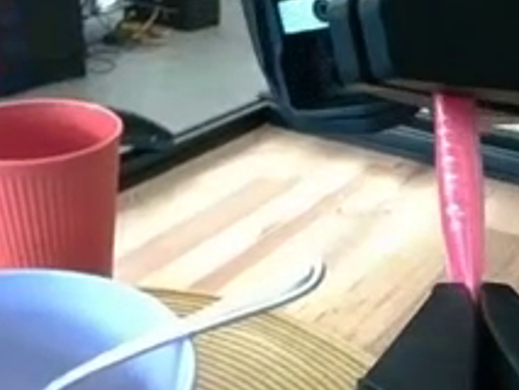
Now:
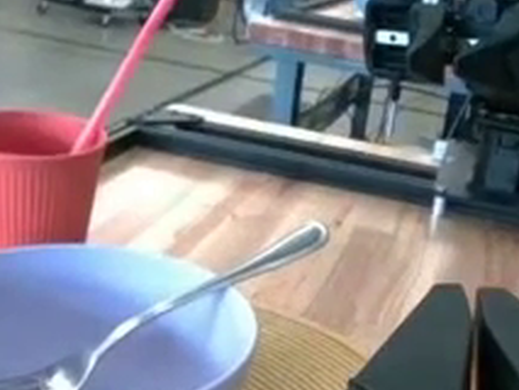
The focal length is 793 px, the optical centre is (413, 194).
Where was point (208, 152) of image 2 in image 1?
[337, 131]
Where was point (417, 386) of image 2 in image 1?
on the gripper
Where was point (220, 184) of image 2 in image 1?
[341, 169]
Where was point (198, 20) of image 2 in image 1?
out of view
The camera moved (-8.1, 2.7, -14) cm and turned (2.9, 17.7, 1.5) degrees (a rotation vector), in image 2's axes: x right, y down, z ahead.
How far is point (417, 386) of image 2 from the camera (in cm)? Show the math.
Match in image 1: it moves with the camera, so can't triangulate
Depth by eye ≈ 7.4 cm
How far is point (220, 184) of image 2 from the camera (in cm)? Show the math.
Match in image 1: (341, 169)
Lens distortion: small
With the camera's turn undone = (341, 169) rotated by (-2.9, -17.7, -1.5) degrees = (78, 215)
Parallax in x = 78 - 220 = -142 px
Pixels from centre = 78 - 413 = -335 px
Depth = (focal length * move right - pixels from centre * move ahead) / parallax = (793 * (-8.1) - (-335) * (-14)) / (-142) = (-6423.3 - 4690) / (-142) = -11113.3 / (-142) = 78.3 cm
